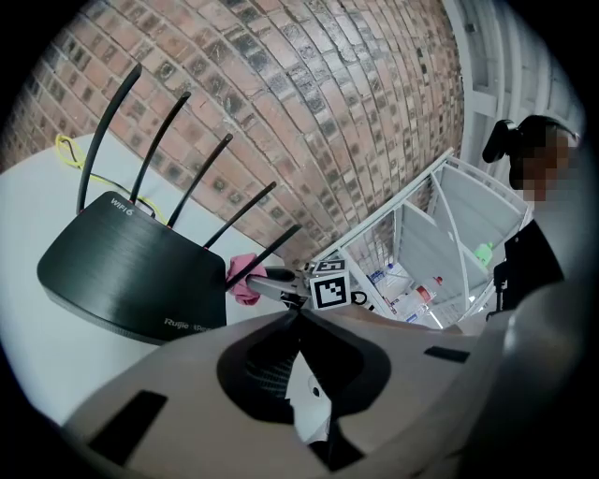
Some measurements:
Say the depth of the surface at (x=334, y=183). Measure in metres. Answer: 0.528 metres
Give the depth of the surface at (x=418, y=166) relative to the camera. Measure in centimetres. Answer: 62.2 centimetres
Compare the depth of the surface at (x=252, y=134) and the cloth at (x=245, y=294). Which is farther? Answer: the surface at (x=252, y=134)
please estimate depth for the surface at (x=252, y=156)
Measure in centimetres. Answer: 36.8 centimetres
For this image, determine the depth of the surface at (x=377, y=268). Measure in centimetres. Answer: 135.7 centimetres
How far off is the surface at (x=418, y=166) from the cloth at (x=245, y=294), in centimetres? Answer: 102.9 centimetres
